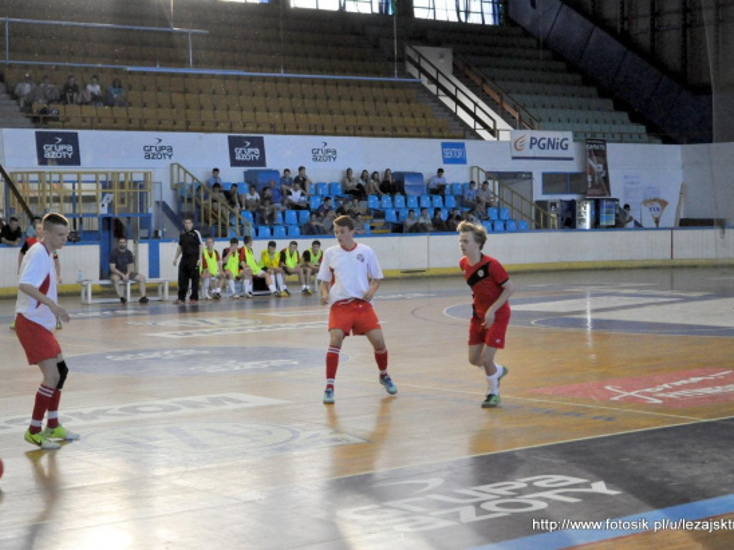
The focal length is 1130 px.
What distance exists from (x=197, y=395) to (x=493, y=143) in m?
31.9

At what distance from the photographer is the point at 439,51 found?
4728 centimetres

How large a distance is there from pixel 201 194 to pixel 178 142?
2289 millimetres

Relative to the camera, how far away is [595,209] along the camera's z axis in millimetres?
45973

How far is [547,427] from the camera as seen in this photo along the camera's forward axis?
33.3 feet

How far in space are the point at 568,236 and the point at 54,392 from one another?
3347cm

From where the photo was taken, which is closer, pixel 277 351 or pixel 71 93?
pixel 277 351

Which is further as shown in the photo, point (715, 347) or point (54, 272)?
point (715, 347)

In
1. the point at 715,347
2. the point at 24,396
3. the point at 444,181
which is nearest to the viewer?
the point at 24,396

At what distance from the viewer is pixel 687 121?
48.8 meters

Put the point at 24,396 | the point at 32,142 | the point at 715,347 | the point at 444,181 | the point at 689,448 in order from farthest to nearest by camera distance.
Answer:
the point at 444,181, the point at 32,142, the point at 715,347, the point at 24,396, the point at 689,448

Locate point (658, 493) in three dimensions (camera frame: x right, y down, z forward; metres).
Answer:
(1.93, 1.45, 7.53)

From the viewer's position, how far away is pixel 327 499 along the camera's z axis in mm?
7551

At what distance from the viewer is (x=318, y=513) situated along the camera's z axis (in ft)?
23.6

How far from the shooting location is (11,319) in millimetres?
22774

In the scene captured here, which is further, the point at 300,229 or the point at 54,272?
the point at 300,229

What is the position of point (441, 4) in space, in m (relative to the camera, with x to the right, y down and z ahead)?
(3.32, -12.08, 50.50)

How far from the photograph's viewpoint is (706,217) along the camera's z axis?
4749cm

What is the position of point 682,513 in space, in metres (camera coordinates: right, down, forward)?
(1.94, 1.47, 6.98)

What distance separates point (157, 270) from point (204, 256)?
4211 millimetres

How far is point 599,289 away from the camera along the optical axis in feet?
96.2

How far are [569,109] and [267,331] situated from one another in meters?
31.7

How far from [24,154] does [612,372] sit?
23075 mm
